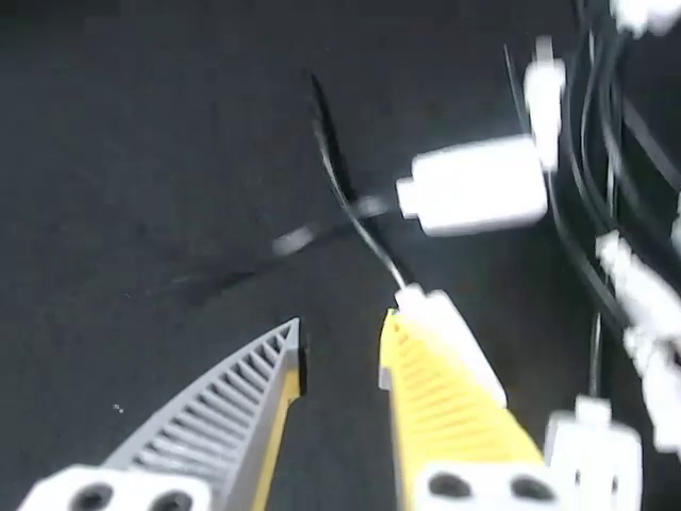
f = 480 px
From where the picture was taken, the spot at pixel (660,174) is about 7in away.
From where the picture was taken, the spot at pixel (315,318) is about 8in away.
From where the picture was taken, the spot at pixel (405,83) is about 8in away.
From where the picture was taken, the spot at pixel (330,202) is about 9in away.
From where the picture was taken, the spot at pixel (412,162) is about 8in away.
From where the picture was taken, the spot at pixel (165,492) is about 3in away.
